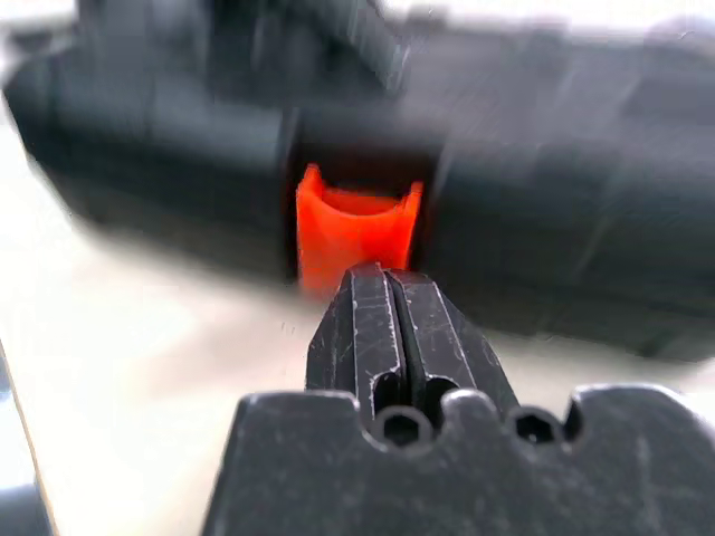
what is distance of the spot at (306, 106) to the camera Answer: Around 11.4 cm.
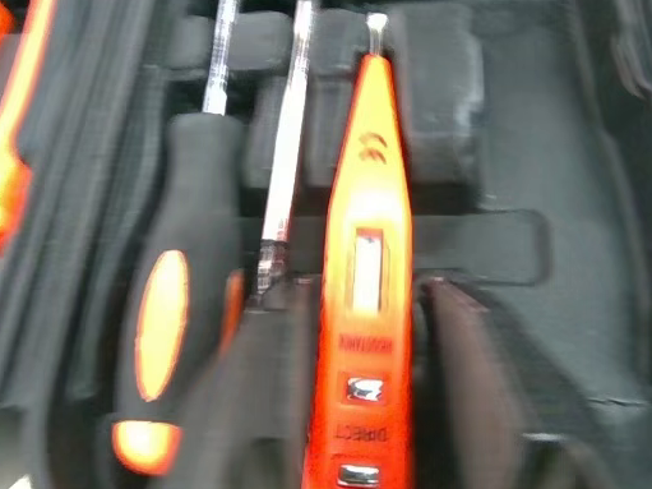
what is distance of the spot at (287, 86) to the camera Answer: Around 12.8 cm.
